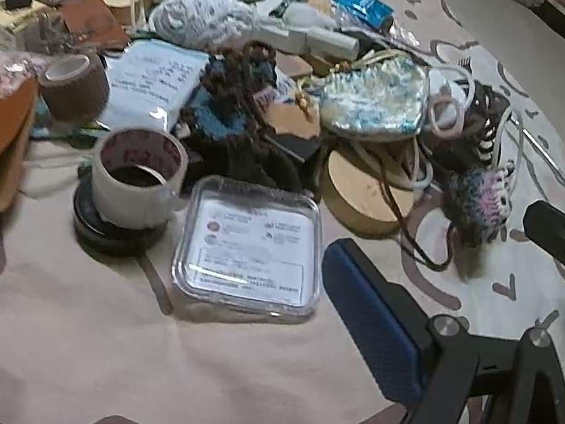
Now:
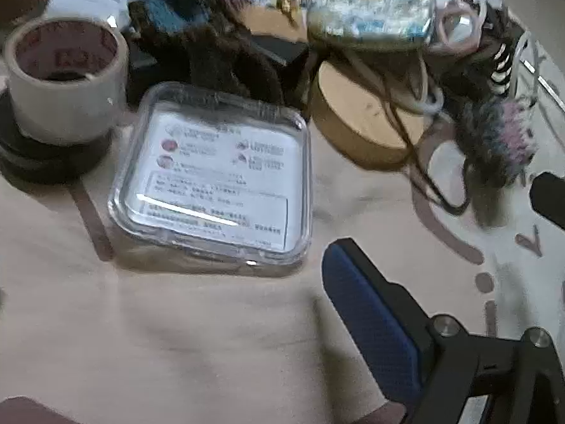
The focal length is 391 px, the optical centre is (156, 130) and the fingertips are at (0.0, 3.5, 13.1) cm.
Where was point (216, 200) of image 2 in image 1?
[250, 268]
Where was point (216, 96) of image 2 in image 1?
[248, 186]
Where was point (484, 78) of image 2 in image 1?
[471, 148]
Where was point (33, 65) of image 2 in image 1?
[108, 162]
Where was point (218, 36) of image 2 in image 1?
[253, 142]
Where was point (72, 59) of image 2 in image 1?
[137, 157]
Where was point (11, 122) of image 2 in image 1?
[93, 210]
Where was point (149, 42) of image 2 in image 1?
[197, 143]
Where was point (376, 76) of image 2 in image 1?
[375, 161]
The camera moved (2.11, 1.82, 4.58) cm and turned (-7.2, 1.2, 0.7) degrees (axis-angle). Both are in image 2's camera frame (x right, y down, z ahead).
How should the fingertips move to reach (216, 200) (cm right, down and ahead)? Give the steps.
In image 1: (250, 268)
Lens distortion: too large to triangulate
Depth: about 14.1 cm
Right of the camera = (x - centre x) * depth / focal length = (216 - 156) * 14.1 / 391 = 2.2 cm
Down from the camera = (y - centre y) * depth / focal length = (200 - 130) * 14.1 / 391 = 2.5 cm
Offset = (right, down, depth) - fingertips = (2.2, 2.5, 14.1) - (0.0, 3.5, 13.1) = (2.2, -1.0, 1.0) cm
Between the fingers? maybe
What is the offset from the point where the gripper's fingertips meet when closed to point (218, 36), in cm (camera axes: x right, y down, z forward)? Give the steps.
In image 1: (253, 142)
Lens distortion: small
With the camera's turn undone = (253, 142) rotated by (7.2, -1.2, -0.7) degrees = (245, 92)
Disparity in y = 92 - 36 = 56 px
Pixels from centre = 92 - 130 = -38 px
Depth = (focal length * move down - pixels from centre * move ahead) / disparity = (391 * 1.82 - (-38) * 4.58) / 56 = (711.62 - (-174.04)) / 56 = 885.66 / 56 = 15.8 cm
Right of the camera = (x - centre x) * depth / focal length = (218 - 156) * 15.8 / 391 = 2.5 cm
Down from the camera = (y - centre y) * depth / focal length = (36 - 130) * 15.8 / 391 = -3.8 cm
Offset = (right, down, depth) - fingertips = (2.5, -3.8, 15.8) - (0.0, 3.5, 13.1) = (2.5, -7.3, 2.7) cm
Between the fingers? no
